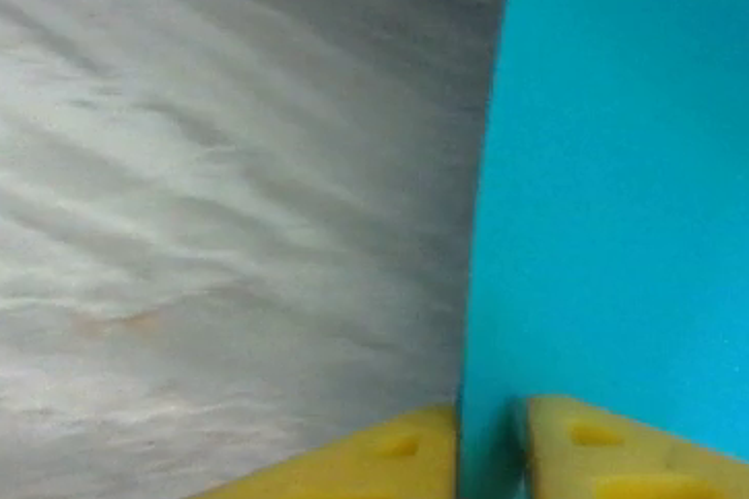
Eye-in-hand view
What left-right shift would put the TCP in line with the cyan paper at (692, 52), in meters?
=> To line the gripper up with the cyan paper at (692, 52), it needs to move 0.03 meters right.
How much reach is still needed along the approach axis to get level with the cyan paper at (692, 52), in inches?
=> Along the gripper's pointing direction, the cyan paper at (692, 52) lies ahead of the fingertips by 2 inches.
